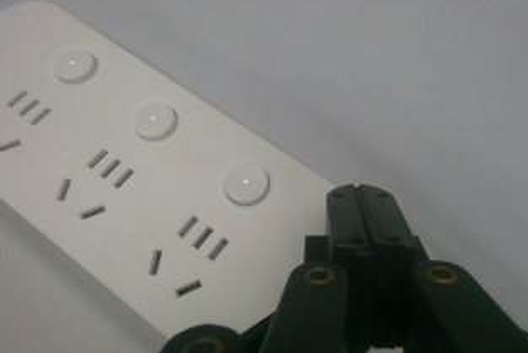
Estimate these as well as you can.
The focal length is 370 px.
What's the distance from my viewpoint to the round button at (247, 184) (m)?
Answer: 0.120
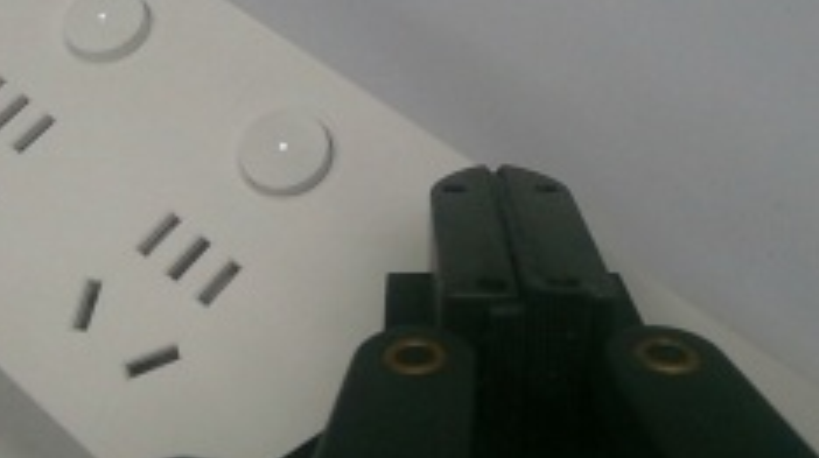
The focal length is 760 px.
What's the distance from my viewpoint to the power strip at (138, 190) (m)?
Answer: 0.118
